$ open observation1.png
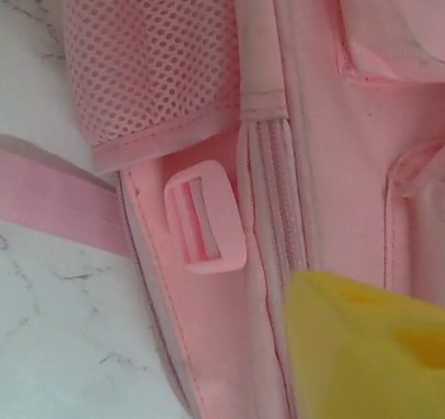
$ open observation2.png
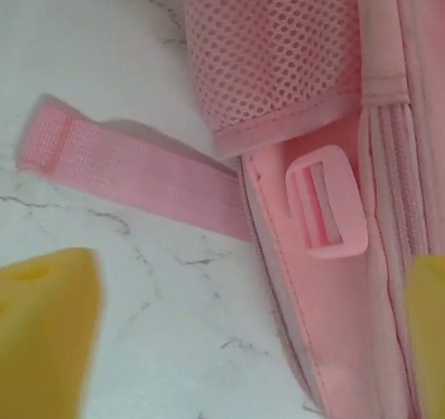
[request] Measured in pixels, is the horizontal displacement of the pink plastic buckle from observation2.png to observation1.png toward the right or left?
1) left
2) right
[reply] 1) left
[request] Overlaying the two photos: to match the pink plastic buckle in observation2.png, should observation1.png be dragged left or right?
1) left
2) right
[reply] 2) right
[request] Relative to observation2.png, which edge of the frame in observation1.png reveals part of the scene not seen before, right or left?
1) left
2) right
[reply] 2) right
